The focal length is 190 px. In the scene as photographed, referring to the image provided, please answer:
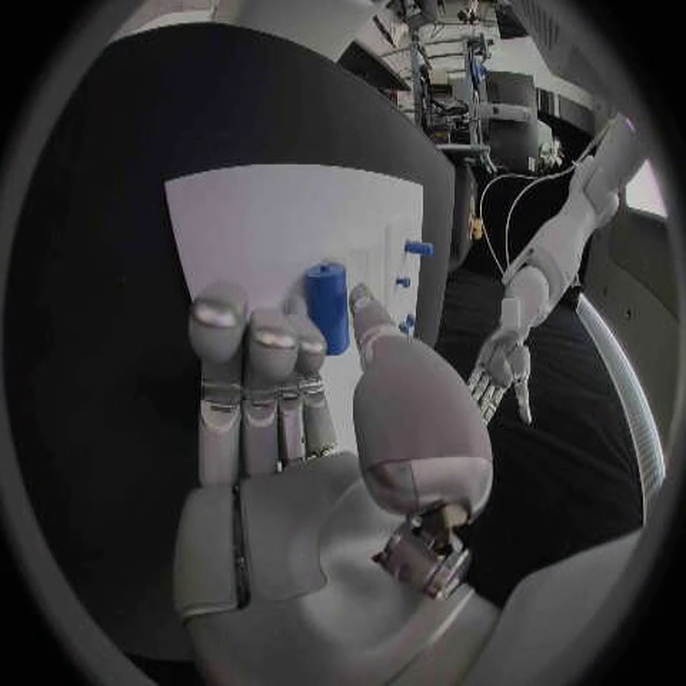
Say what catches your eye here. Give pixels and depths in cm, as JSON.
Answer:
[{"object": "blue cylinder", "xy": [326, 305], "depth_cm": 14.0}]

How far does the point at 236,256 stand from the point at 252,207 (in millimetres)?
27

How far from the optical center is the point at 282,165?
109mm

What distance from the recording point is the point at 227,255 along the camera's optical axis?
0.101 m

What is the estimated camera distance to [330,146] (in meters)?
0.133

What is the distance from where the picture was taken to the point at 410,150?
23.3cm

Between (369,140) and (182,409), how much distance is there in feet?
0.853

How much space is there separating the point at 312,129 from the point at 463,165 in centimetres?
151.5

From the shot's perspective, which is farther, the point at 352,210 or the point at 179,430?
the point at 352,210

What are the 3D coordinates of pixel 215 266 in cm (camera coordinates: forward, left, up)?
(9.7, 7.3, 3.6)

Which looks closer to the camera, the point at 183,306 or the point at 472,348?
the point at 183,306

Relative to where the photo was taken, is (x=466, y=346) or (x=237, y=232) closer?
(x=237, y=232)

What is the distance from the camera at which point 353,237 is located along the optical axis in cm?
18.1

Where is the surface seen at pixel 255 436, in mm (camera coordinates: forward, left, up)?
(82, 39, -36)

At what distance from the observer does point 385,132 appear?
0.583ft

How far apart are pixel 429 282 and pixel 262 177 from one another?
1.439 ft

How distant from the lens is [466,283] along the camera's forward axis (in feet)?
7.172

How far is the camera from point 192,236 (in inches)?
3.23
